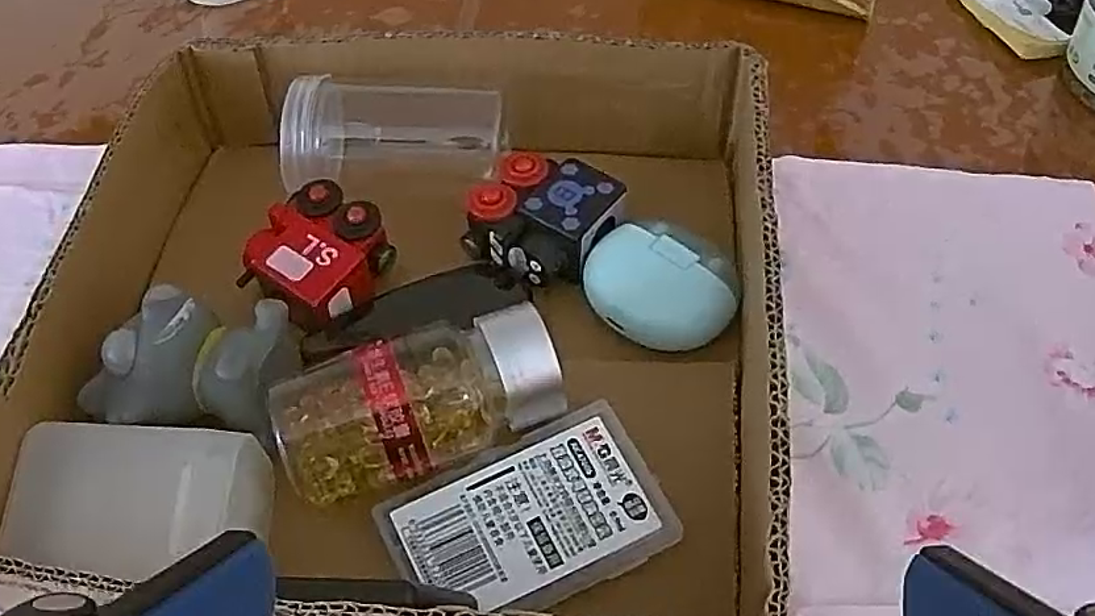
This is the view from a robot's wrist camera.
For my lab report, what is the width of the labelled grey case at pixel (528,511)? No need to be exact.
Around 52 millimetres.
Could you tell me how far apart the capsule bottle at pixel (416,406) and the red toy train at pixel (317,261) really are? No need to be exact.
Around 88 millimetres.
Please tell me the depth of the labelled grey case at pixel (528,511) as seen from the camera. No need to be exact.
Around 309 millimetres.
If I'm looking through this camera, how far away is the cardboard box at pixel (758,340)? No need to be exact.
Around 310 millimetres.
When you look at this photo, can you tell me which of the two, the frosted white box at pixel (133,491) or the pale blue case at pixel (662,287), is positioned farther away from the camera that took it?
The pale blue case.
